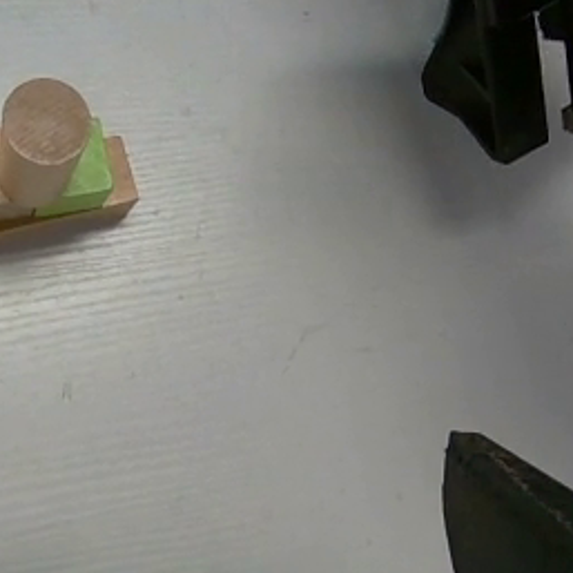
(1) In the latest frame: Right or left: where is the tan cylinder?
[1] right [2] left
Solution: 2
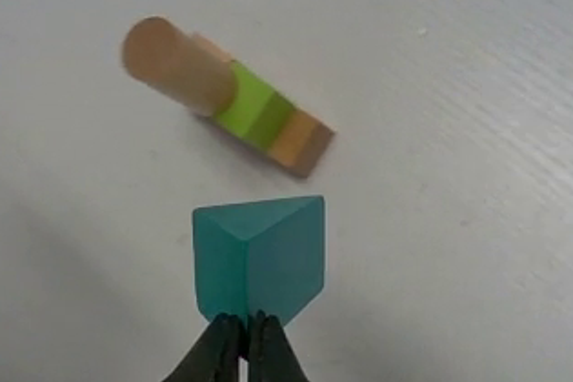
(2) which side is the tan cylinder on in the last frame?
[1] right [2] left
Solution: 2
